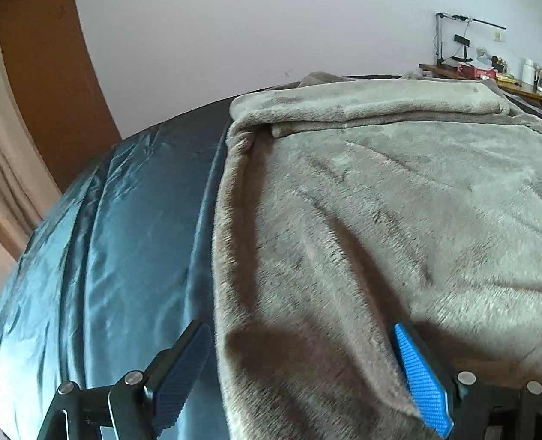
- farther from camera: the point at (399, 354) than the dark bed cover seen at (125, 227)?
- No.
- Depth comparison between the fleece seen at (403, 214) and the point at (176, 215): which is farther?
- The point at (176, 215).
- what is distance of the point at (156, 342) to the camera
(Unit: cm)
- Approx. 14.7 centimeters.
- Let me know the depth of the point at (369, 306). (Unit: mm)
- Approx. 114 millimeters.
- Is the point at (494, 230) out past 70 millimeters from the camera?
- Yes.
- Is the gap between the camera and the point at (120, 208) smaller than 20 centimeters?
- No.
